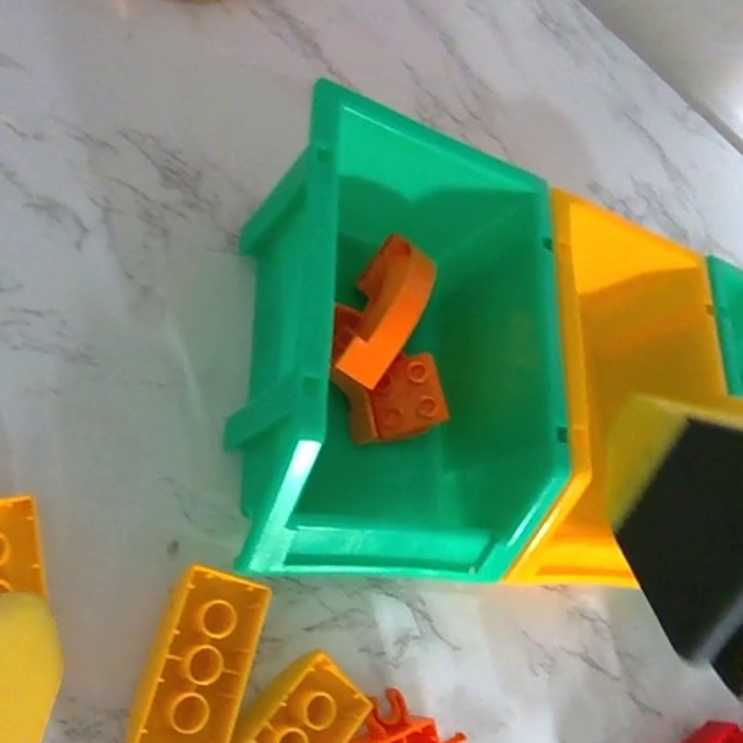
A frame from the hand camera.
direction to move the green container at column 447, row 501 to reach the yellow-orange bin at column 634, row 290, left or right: right
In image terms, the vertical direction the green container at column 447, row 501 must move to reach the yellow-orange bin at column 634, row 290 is up.
